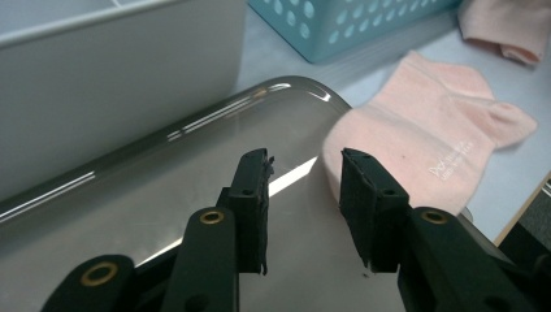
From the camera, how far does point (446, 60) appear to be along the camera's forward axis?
0.230 meters

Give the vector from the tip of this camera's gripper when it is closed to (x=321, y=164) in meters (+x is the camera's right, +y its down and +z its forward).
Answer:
(0.016, -0.001, 0.049)

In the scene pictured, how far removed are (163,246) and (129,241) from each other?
15mm

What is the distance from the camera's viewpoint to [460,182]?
0.507 ft

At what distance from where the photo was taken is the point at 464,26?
0.819 ft

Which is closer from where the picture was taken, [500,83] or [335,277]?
[335,277]

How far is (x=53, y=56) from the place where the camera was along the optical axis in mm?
89

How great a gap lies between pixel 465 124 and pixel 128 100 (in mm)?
197

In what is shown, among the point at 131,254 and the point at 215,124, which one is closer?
the point at 131,254

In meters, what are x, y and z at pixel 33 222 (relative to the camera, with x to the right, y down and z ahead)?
(-0.108, 0.030, 0.124)

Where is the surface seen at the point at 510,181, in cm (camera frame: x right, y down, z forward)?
(14.6, 1.6, 17.3)

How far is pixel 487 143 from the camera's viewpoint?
0.566ft

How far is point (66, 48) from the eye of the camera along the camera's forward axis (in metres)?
0.089

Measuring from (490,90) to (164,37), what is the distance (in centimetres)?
23.2

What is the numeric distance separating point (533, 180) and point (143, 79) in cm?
23.1

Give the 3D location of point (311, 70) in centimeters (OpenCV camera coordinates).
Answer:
(2.6, -6.1, 20.2)

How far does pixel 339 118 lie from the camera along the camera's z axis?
16.5 cm

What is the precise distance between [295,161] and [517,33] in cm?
23.2

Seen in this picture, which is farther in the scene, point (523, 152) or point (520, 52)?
point (520, 52)

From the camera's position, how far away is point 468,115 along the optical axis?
0.187 meters

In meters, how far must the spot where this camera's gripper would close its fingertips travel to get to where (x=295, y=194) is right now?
0.039

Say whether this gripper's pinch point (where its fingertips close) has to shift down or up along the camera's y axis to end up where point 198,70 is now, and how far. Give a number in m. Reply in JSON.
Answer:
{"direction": "up", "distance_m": 0.048}

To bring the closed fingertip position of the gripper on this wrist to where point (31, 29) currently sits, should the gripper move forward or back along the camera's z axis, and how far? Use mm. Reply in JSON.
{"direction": "back", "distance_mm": 32}

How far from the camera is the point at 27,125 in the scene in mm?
102

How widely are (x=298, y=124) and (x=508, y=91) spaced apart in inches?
7.02

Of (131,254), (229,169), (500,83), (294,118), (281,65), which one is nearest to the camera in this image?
(131,254)

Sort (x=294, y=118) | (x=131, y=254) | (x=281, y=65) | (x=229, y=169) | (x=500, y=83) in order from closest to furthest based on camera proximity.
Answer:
(x=131, y=254) < (x=229, y=169) < (x=294, y=118) < (x=281, y=65) < (x=500, y=83)
